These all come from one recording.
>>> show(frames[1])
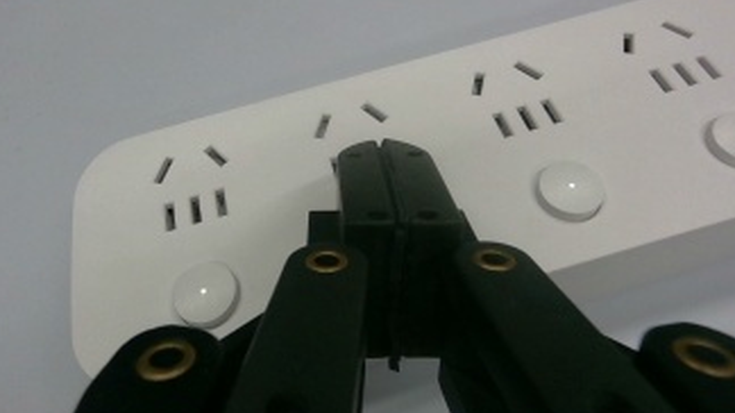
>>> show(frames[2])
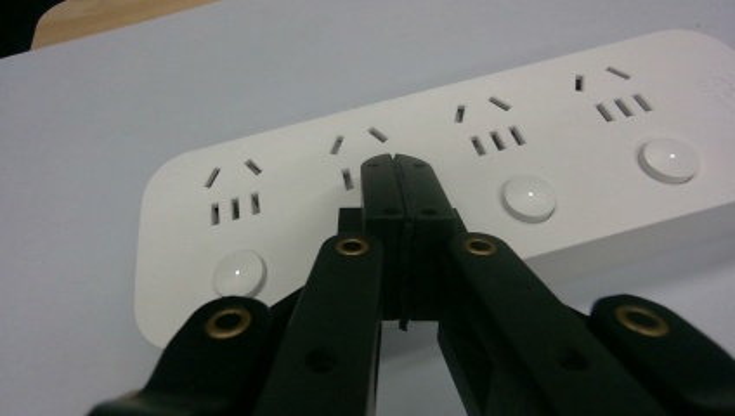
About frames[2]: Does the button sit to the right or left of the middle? right
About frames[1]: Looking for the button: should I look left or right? right
